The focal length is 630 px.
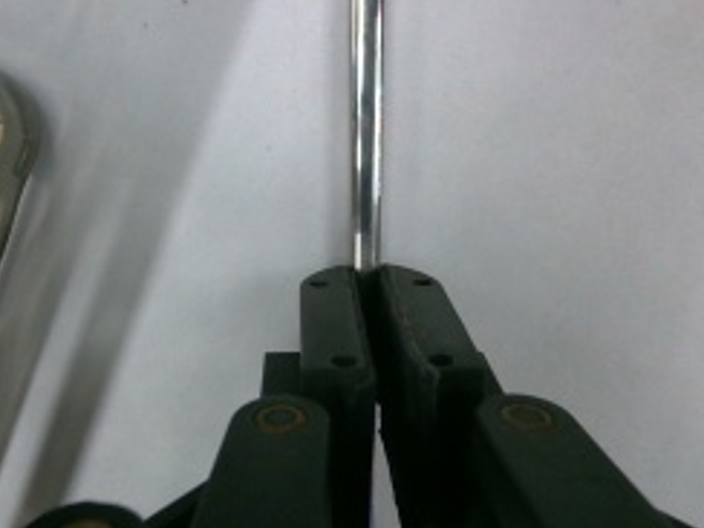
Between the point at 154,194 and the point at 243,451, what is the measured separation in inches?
2.31

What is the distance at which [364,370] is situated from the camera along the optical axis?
72 mm

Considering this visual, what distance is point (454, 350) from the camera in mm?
76

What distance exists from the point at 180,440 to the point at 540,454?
0.070 meters

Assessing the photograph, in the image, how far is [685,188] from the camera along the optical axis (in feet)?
0.375

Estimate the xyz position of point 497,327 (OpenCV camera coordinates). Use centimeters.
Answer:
(2.6, 1.1, 11.4)

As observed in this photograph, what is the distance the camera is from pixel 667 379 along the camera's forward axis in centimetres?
11.7

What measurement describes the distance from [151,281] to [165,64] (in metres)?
0.037

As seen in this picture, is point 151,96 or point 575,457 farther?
point 151,96

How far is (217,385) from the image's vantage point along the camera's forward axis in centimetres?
11.0

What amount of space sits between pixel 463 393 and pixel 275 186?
2.04 inches

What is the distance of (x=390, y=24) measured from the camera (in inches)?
4.21

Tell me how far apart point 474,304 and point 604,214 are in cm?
2.8

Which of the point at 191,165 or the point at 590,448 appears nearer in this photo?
the point at 590,448

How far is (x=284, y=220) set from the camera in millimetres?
108

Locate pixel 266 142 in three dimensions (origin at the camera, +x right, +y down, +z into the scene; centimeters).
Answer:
(-1.5, -2.1, 10.7)

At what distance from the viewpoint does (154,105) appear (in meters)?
0.104

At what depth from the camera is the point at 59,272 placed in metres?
0.105

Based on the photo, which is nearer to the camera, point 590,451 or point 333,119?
point 590,451

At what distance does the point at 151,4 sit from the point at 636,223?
92 millimetres

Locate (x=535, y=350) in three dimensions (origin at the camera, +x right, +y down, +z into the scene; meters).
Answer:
(0.033, 0.016, 0.115)
